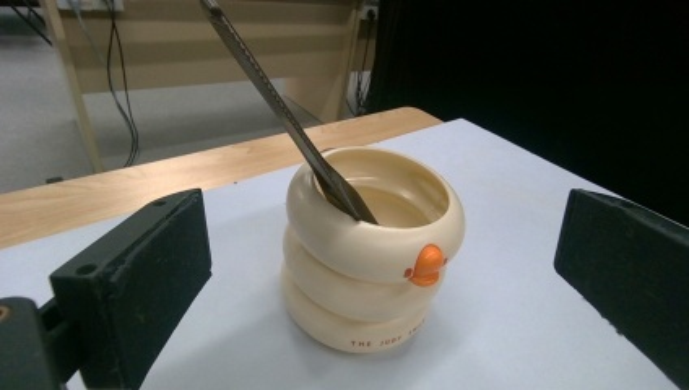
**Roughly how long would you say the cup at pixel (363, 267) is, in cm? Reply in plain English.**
close to 12.6 cm

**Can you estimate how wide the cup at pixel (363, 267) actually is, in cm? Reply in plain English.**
It measures about 8.8 cm.

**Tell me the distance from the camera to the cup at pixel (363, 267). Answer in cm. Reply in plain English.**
Maybe 16.9 cm.

